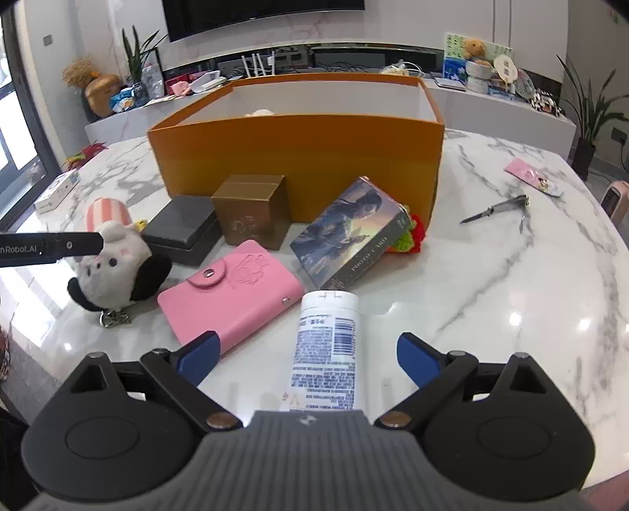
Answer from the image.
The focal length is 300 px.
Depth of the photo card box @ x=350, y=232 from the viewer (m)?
0.221 m or so.
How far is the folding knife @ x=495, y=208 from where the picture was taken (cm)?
It's about 29.2 cm away.
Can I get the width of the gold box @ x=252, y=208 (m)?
I'd estimate 0.071 m.
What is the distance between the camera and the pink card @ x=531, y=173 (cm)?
Close to 35.2 cm.
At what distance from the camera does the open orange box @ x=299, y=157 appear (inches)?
The camera is 9.7 in from the open orange box @ x=299, y=157.
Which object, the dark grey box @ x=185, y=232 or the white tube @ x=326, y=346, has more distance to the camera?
The dark grey box is further away.
